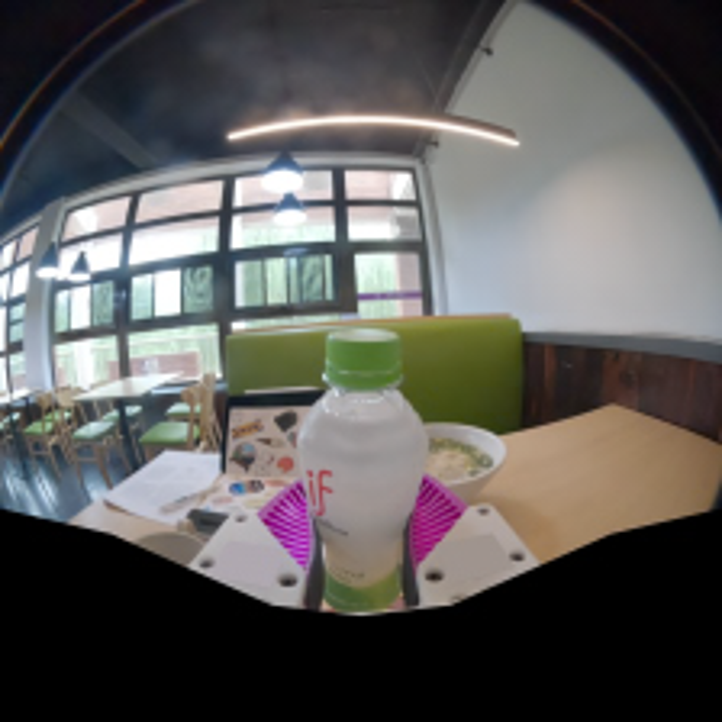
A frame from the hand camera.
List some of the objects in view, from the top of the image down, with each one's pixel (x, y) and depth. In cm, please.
pendant lamp: [285, 175]; 156.4 cm
pendant lamp: [288, 211]; 206.6 cm
green booth seat: [456, 369]; 114.9 cm
green booth seat: [178, 410]; 205.5 cm
green booth seat: [165, 433]; 150.5 cm
wooden chair: [178, 436]; 145.2 cm
white bowl: [488, 443]; 37.8 cm
white paper sheet: [165, 478]; 43.7 cm
white bowl: [172, 546]; 17.5 cm

